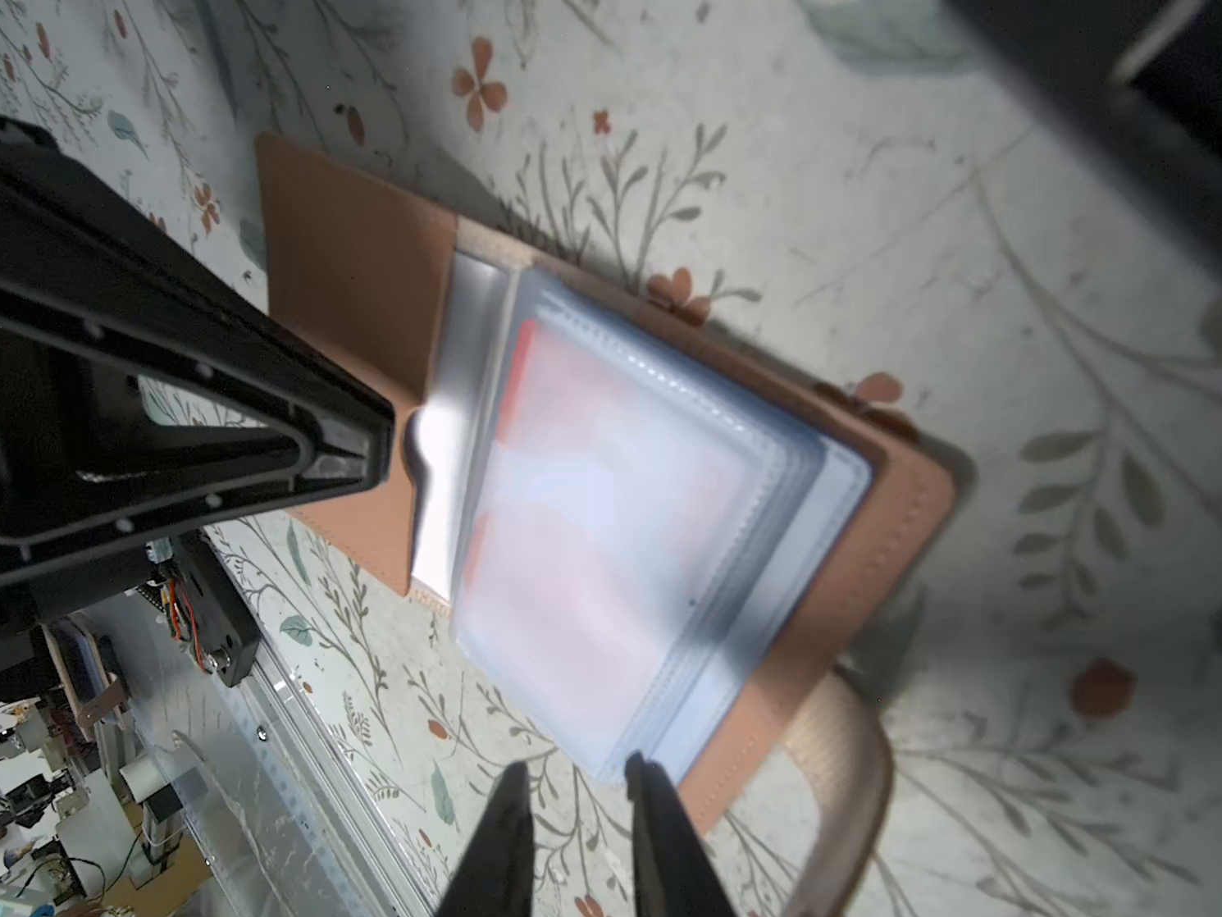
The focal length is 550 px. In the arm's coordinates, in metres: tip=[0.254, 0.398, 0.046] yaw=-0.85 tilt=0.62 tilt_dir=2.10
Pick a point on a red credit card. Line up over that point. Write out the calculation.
Red credit card: pixel (594, 476)
Going straight down, the gripper lands at: (663, 709)
Offset right in the picture ≈ -0.016 m
Offset up in the picture ≈ 0.045 m
Picture right, in the arm's axes = (cos(yaw), sin(yaw)) = (cos(-0.85), sin(-0.85)) = (0.660, -0.751)
Picture up, in the arm's axes = (-sin(yaw), cos(yaw)) = (0.751, 0.660)
Move = offset right × picture right + offset up × picture up = -0.016 × (0.660, -0.751) + 0.045 × (0.751, 0.660) = (0.023, 0.042) m
Target = tip + move = (0.254, 0.398) + (0.023, 0.042) = (0.277, 0.440) m
Length of the move = √(0.023² + 0.042²) = 0.048 m
Lined up to begin with (within 0.02 m)? 0.048 ≥ 0.02, so no
